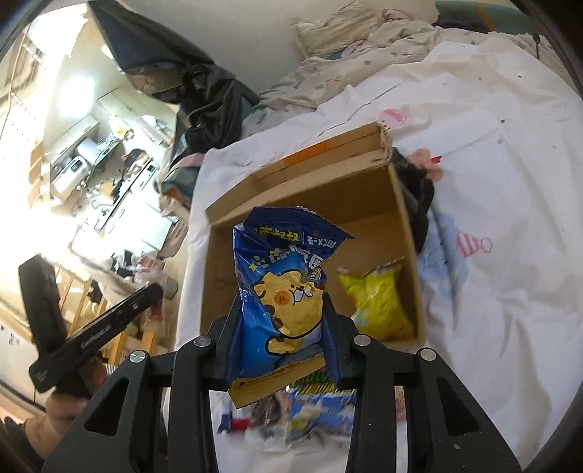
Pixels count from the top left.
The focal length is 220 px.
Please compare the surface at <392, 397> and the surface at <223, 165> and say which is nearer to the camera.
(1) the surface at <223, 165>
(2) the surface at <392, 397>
(2)

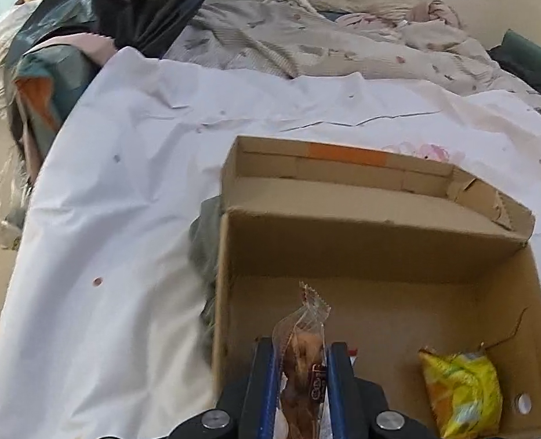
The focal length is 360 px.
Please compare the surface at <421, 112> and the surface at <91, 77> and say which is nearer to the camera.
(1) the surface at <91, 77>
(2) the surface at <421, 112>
(1)

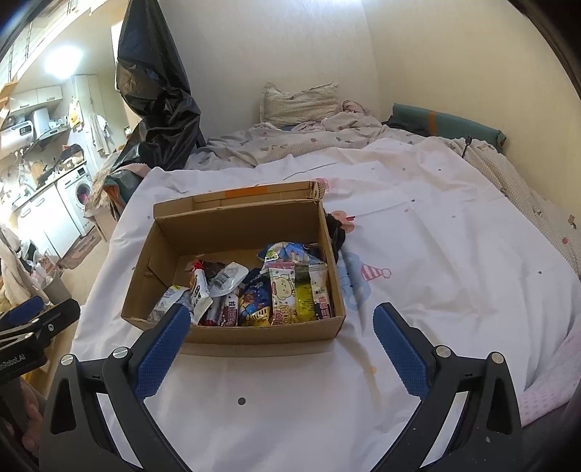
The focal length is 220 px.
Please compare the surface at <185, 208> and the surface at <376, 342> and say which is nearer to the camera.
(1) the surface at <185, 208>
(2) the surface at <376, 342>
(2)

